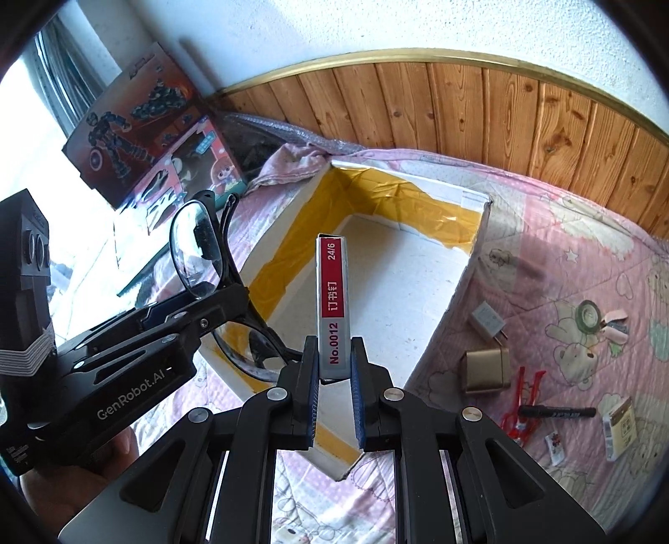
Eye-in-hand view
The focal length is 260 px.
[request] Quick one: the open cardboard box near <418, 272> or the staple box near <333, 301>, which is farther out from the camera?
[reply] open cardboard box
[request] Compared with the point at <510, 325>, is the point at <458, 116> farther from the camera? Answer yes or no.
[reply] Yes
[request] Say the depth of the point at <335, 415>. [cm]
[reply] 28.7
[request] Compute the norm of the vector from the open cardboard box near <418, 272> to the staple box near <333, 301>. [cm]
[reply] 26.2
